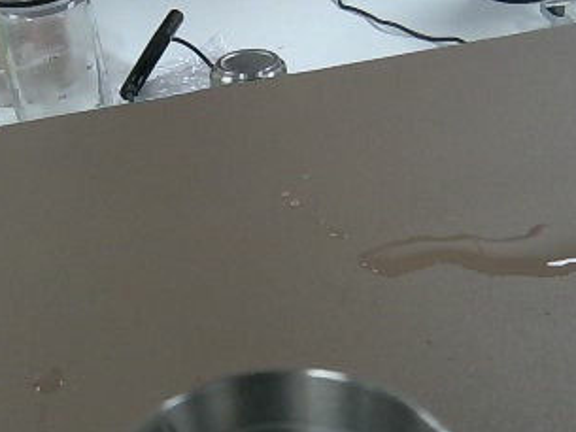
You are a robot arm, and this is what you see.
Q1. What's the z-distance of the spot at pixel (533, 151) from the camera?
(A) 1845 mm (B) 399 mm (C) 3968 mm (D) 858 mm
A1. (B) 399 mm

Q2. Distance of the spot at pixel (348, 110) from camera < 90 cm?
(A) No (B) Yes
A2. (B) Yes

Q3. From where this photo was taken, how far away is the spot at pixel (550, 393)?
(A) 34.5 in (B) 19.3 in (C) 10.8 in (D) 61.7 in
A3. (C) 10.8 in

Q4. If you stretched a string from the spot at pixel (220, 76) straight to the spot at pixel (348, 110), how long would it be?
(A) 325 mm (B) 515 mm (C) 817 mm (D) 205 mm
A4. (D) 205 mm

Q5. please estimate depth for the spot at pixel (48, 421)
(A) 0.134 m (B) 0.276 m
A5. (B) 0.276 m

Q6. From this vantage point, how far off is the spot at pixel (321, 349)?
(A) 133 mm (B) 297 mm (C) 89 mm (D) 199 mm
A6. (B) 297 mm

